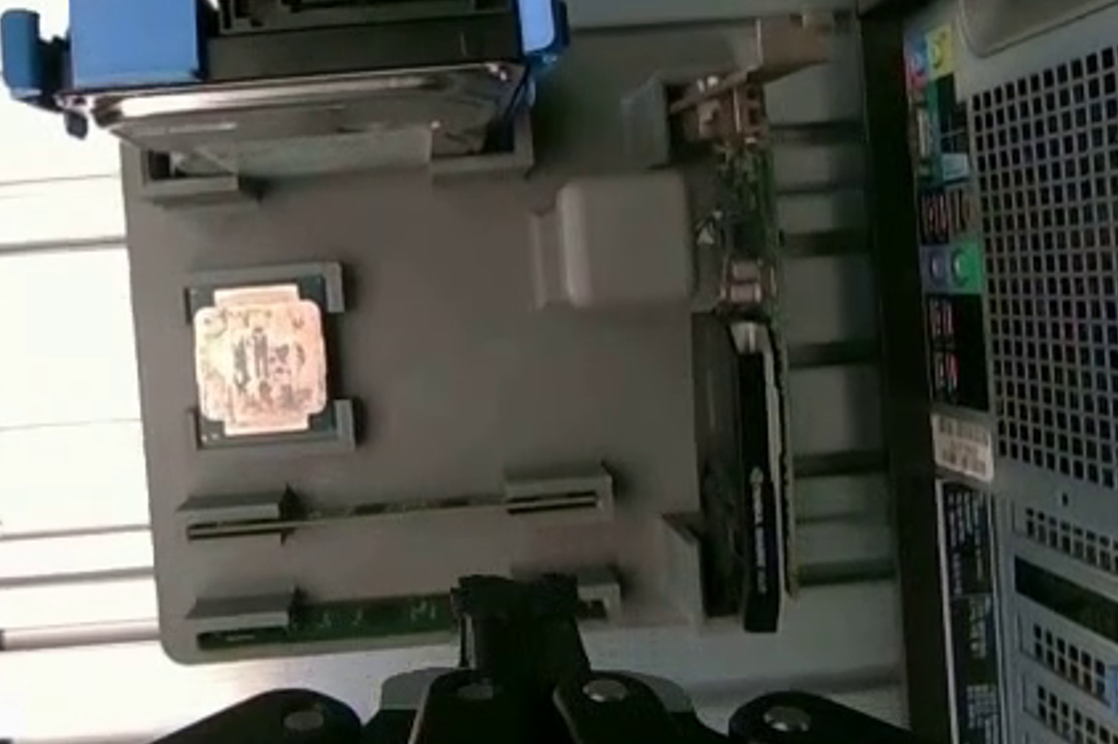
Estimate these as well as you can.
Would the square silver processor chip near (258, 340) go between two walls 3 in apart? yep
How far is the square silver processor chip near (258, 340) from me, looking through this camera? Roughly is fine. ~35 cm
